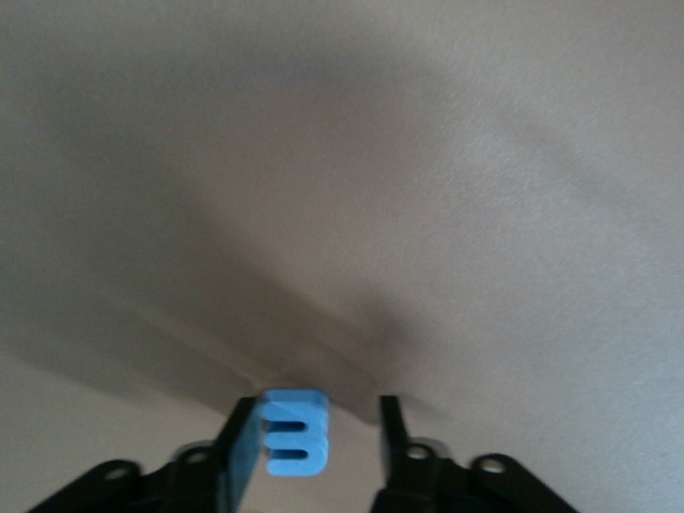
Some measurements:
the point at (400, 128) vs the point at (513, 442) nearer:
the point at (400, 128)
the point at (369, 235) camera depth:
0.14 metres
the point at (499, 347) distance to camera:
0.15 metres
depth reading for the point at (207, 129):
0.13 metres
camera range to the point at (552, 317):
0.15 metres
Distance (the point at (552, 317), the point at (207, 129)):
0.13 metres
the point at (343, 25) depth (from camera):
0.12 metres
distance the point at (513, 442) to the point at (400, 128):
0.13 metres
